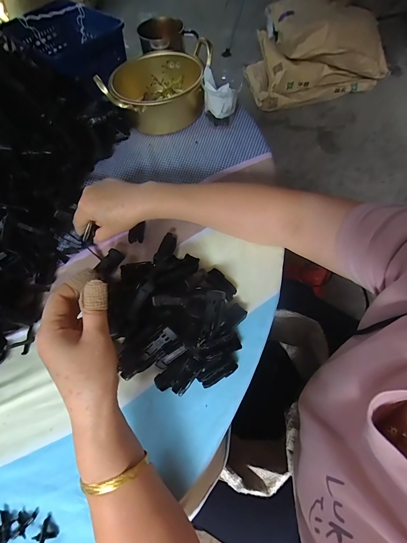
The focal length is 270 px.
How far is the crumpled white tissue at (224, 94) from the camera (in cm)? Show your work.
Edges: (210, 68), (215, 118)
Real span ~ 8.5 cm
Span in pixels = sqrt((215 - 210)**2 + (118 - 68)**2) = 50 px
Depth = focal length * real span / span in pixels = 270 * 8.5 / 50 = 45.9 cm
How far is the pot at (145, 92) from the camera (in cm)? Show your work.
Edges: (95, 84), (212, 45)
Real span ~ 22.9 cm
Span in pixels = sqrt((212 - 95)**2 + (84 - 45)**2) = 123 px
Depth = focal length * real span / span in pixels = 270 * 22.9 / 123 = 50.3 cm
